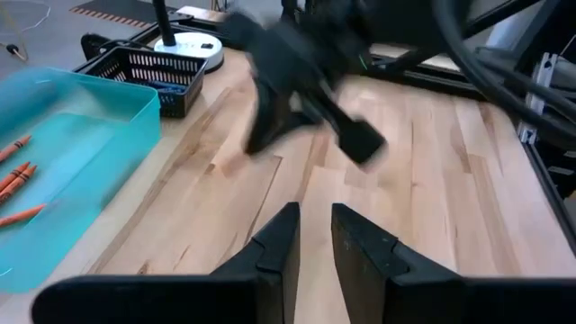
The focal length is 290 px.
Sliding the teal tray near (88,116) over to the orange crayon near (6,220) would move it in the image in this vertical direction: down.
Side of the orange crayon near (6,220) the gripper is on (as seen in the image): right
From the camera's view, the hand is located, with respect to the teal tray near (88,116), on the right.
